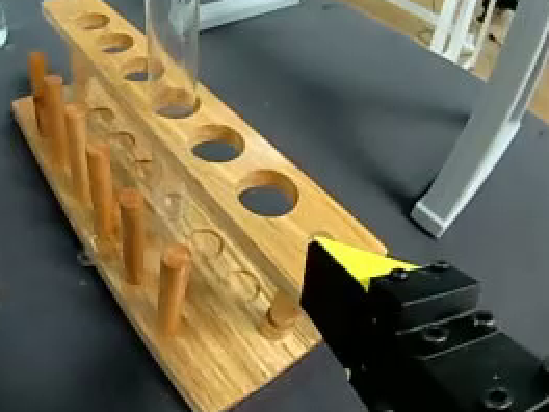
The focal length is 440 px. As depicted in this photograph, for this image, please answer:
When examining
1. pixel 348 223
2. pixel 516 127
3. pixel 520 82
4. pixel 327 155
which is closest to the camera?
pixel 348 223

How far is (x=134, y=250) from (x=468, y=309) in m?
0.132

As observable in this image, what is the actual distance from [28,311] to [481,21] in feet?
9.930

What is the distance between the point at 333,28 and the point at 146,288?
34.7cm

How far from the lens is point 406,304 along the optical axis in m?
0.085

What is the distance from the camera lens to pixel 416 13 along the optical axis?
203.3 centimetres

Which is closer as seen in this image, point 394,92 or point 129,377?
point 129,377

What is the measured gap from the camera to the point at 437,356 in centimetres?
7.9

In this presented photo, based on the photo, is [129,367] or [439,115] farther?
[439,115]

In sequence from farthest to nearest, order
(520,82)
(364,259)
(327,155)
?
(327,155) → (520,82) → (364,259)

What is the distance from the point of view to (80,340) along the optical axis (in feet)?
0.612

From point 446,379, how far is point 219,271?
0.151 meters

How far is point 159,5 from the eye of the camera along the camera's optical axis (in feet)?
0.454

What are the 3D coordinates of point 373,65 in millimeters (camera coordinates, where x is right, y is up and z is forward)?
(97, 125, 393)

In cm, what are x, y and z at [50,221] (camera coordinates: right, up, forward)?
(-12.2, -1.3, 22.3)

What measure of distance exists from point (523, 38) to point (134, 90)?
20.1 centimetres

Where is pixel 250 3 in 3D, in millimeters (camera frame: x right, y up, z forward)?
(-19, 206, 418)

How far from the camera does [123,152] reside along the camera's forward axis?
0.830ft

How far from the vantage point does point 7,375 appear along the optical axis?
0.539 feet

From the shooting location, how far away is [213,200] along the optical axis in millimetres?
151

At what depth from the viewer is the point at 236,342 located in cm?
19.0

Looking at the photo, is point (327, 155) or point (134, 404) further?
point (327, 155)

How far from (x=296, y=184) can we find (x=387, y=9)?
262.5 cm
